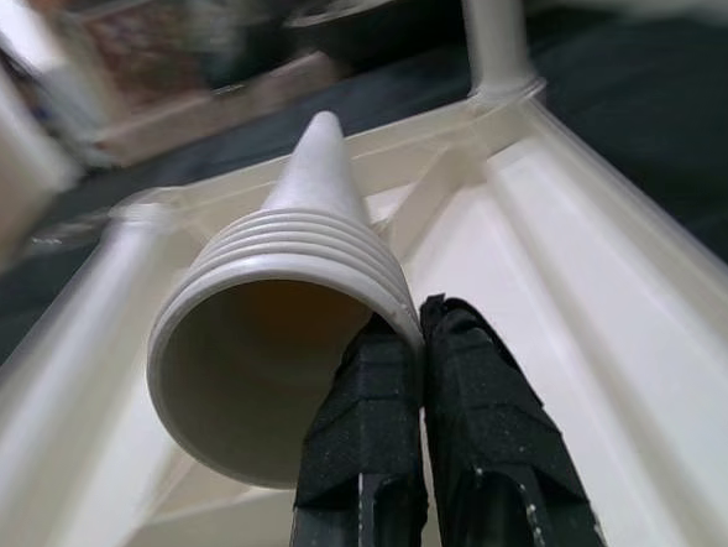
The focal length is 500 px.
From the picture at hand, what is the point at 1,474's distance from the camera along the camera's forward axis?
0.213m

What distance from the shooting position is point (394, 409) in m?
0.066

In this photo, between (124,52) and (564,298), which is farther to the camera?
(124,52)

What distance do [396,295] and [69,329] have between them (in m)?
0.277

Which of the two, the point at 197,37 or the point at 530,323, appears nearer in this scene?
the point at 530,323

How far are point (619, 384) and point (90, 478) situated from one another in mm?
233

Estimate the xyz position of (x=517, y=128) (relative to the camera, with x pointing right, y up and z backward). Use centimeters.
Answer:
(10.4, 9.9, -33.6)

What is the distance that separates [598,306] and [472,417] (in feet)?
0.540

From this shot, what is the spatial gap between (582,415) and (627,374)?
0.074 feet

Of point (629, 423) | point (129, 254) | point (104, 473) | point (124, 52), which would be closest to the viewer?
point (629, 423)

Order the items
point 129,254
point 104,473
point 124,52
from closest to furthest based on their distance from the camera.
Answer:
1. point 104,473
2. point 129,254
3. point 124,52

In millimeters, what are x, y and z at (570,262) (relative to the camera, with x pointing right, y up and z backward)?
(95, 5, -228)

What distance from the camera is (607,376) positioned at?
0.181 m

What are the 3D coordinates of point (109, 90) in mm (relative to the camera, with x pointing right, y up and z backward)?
(-501, 359, -969)

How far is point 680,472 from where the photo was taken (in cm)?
14.7

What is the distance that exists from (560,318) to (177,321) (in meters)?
0.173

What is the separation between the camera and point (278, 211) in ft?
0.327

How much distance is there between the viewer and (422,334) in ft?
0.287

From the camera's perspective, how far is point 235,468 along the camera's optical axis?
9.4 centimetres

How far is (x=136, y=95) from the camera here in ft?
3.207

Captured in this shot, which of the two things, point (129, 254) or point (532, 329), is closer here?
point (532, 329)

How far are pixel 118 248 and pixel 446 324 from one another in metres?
0.342

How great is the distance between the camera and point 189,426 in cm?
9.1
